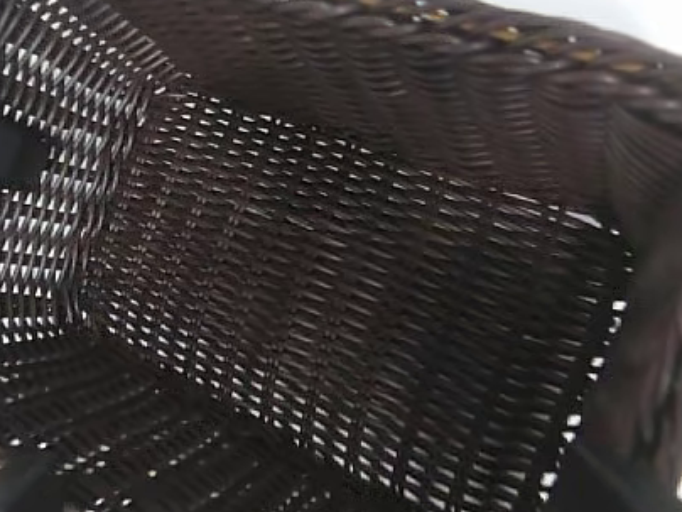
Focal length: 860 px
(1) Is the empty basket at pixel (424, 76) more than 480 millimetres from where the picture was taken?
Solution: nope
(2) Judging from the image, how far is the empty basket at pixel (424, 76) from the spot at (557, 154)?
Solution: 5 centimetres
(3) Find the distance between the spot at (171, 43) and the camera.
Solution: 36 centimetres
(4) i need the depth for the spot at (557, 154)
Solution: 28 centimetres
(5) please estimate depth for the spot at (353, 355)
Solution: 34 centimetres
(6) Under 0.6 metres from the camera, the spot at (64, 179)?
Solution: yep
